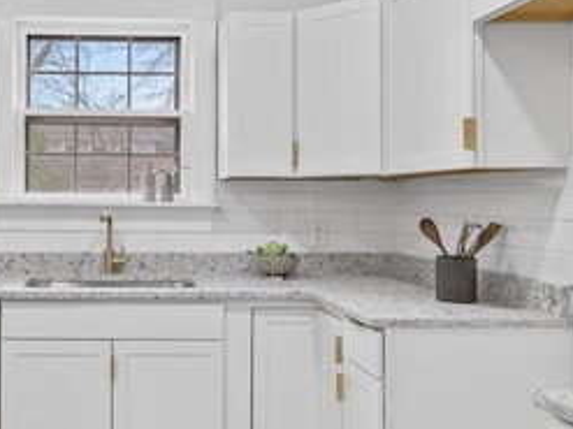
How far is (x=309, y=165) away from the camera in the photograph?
3760 mm

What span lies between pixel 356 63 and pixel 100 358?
166 centimetres

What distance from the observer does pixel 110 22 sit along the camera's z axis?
3831mm

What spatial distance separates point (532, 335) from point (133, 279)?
5.97 ft

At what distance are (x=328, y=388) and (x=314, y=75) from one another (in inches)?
55.3

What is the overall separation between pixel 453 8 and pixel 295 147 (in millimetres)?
1134

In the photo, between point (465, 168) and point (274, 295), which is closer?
point (465, 168)

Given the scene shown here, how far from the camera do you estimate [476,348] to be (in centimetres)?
267

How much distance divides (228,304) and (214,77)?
1237 millimetres

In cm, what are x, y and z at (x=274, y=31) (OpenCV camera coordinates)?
(-7, -86, 379)

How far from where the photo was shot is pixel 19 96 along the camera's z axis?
12.4ft

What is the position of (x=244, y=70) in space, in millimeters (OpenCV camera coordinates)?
(-205, -677, 3774)

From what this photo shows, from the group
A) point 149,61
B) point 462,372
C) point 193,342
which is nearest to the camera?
point 462,372

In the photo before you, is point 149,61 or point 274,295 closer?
point 274,295

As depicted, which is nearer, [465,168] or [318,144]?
[465,168]

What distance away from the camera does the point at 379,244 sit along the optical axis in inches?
165

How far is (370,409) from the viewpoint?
2777 millimetres

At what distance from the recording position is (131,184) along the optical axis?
399cm

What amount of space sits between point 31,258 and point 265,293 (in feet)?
4.01

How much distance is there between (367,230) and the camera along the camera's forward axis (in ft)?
13.7

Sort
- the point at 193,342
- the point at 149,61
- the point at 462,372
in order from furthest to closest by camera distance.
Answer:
the point at 149,61, the point at 193,342, the point at 462,372

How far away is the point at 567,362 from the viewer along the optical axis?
2.73 m

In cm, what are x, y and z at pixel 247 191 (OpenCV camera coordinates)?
(-21, -12, 404)
